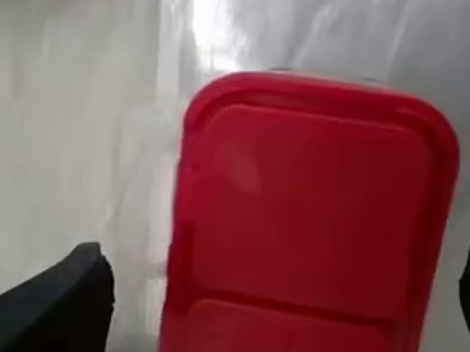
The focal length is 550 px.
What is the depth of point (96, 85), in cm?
18.3
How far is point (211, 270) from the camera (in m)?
0.104
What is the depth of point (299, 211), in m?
0.100
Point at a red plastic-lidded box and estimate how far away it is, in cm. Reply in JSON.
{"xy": [319, 164], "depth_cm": 9.7}
